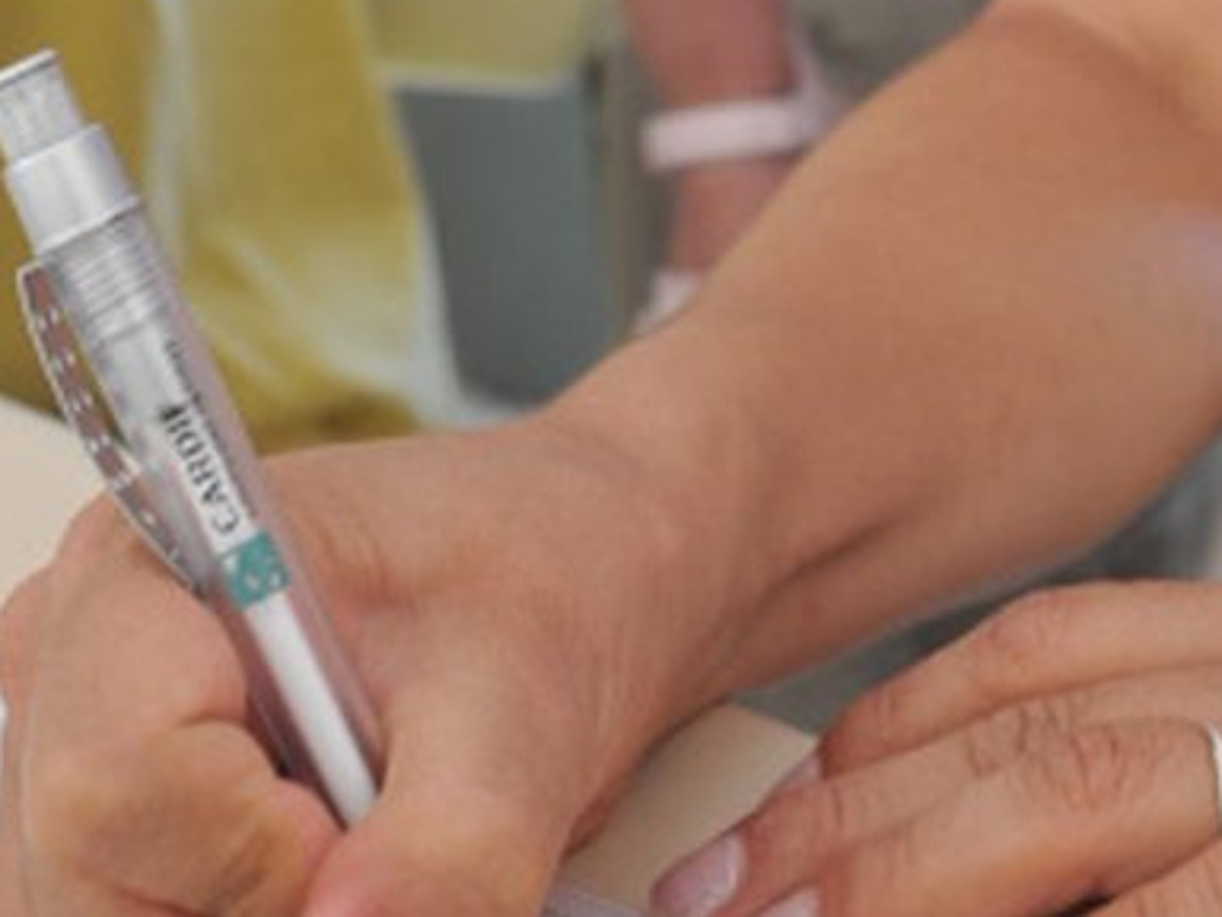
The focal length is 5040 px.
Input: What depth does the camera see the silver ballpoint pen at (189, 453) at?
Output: 55.6 centimetres
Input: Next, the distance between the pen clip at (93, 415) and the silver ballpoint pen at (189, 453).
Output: 1.7 centimetres
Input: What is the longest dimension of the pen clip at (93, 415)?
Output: 4.1 centimetres
